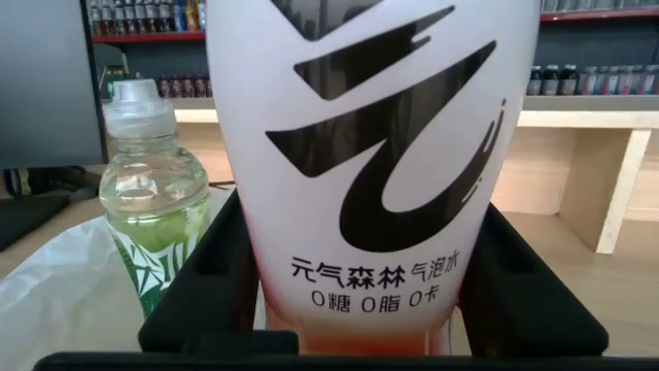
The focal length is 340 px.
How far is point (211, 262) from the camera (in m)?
0.083
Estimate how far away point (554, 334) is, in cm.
6.4
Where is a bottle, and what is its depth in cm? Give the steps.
Location: (154, 180)
Edges: (106, 209), (203, 170)
Span in the image = sqrt((203 - 106)^2 + (209 - 170)^2) = 105 px
Real span: about 6.2 cm
Distance = focal length * real span / span in the image = 340 * 6.2 / 105 = 20.1 cm
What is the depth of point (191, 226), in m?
0.211
